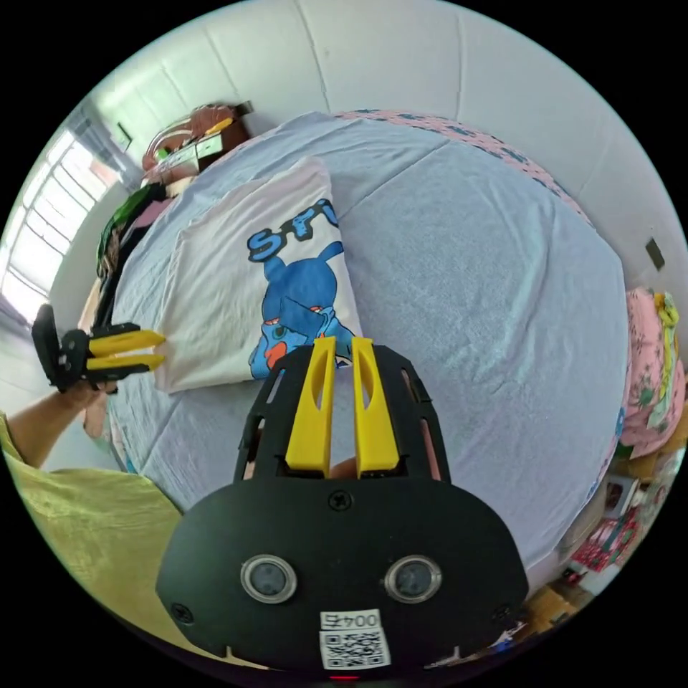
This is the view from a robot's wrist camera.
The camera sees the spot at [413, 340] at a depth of 8.0 inches.
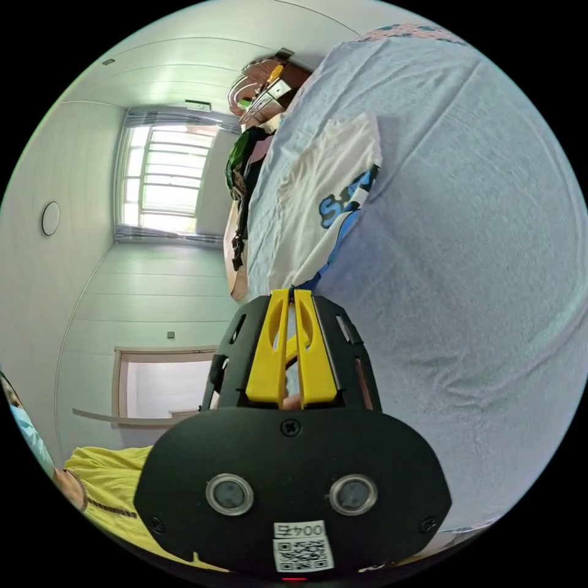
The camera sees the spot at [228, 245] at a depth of 99.9 inches.
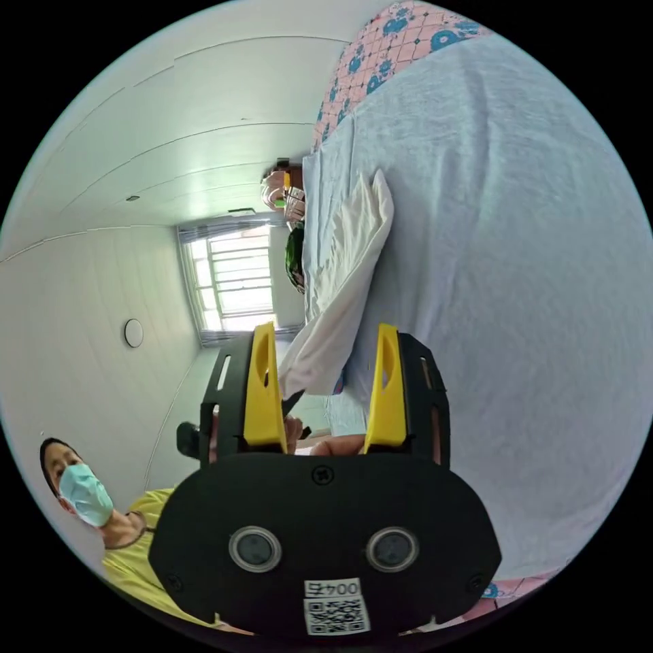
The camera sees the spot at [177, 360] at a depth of 119.1 inches.
